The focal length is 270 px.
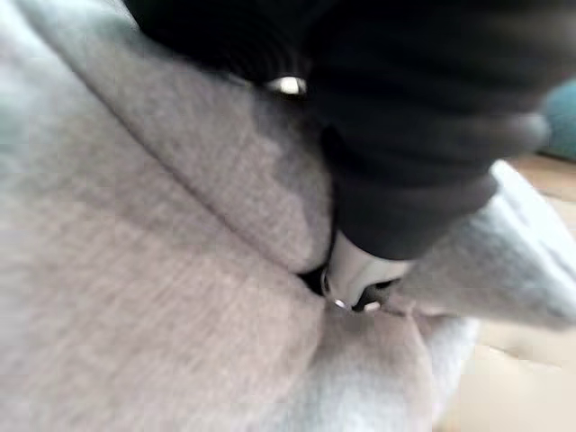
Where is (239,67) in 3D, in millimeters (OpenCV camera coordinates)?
(-14, -39, 69)

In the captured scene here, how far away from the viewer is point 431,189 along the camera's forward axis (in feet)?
0.19

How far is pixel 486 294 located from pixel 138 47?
10.5 cm

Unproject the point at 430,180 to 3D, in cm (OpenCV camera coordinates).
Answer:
(2.8, -0.9, 5.7)

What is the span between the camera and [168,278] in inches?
2.50

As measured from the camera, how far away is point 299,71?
0.216ft

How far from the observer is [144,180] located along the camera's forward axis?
0.07 metres

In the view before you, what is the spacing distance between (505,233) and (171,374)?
8.5 cm

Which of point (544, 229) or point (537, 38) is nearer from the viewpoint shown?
point (537, 38)

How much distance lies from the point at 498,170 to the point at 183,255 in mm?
81

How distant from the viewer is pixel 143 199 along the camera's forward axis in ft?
0.21

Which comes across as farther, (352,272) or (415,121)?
(352,272)

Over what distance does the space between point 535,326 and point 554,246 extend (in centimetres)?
2.0

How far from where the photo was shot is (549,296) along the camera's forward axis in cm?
6.5

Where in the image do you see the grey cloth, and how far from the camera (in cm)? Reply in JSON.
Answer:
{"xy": [135, 296], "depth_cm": 6.0}

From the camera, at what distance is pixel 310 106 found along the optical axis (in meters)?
0.06

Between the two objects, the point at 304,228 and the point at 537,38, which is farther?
the point at 304,228

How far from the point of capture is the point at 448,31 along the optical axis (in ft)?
0.14
